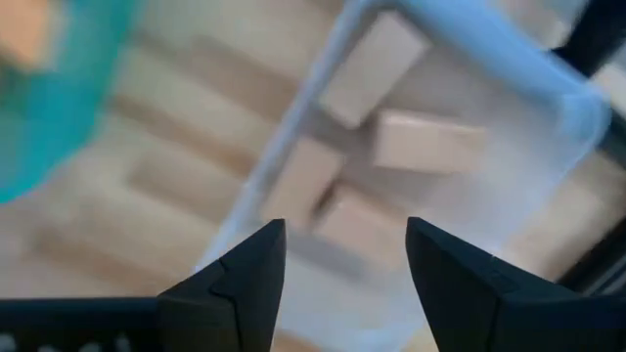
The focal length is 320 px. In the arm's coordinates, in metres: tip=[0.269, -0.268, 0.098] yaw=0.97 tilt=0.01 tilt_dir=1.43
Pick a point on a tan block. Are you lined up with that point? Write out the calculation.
Tan block: pixel (314, 162)
Spot straight below the gripper: (334, 153)
Offset right in the picture ≈ -0.012 m
Offset up in the picture ≈ -0.005 m
Picture right, in the arm's axes = (cos(yaw), sin(yaw)) = (cos(0.97), sin(0.97)) = (0.565, 0.825)
Picture up, in the arm's axes = (-sin(yaw), cos(yaw)) = (-0.825, 0.565)
Move = offset right × picture right + offset up × picture up = -0.012 × (0.565, 0.825) + (-0.005) × (-0.825, 0.565) = (-0.003, -0.013) m
Target = tip + move = (0.269, -0.268) + (-0.003, -0.013) = (0.266, -0.281) m
Distance to move = √((-0.003)² + (-0.013)²) = 0.013 m
Lined up (within 0.02 m)? 0.013 < 0.02, so yes
